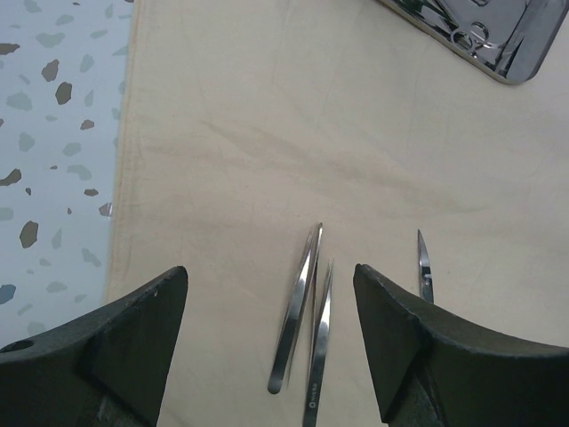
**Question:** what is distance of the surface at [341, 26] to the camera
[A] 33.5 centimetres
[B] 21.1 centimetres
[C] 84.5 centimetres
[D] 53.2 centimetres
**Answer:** [A] 33.5 centimetres

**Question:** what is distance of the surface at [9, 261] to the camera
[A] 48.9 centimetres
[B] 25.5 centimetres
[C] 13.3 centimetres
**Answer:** [B] 25.5 centimetres

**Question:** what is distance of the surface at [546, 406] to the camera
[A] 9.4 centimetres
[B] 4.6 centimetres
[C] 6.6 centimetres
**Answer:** [B] 4.6 centimetres

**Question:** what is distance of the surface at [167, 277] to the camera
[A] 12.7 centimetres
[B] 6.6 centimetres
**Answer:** [A] 12.7 centimetres

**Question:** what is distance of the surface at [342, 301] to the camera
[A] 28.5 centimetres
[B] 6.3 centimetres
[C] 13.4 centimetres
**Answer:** [A] 28.5 centimetres

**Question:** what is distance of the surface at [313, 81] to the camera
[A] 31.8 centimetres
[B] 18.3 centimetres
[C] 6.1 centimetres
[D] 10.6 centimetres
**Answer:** [A] 31.8 centimetres

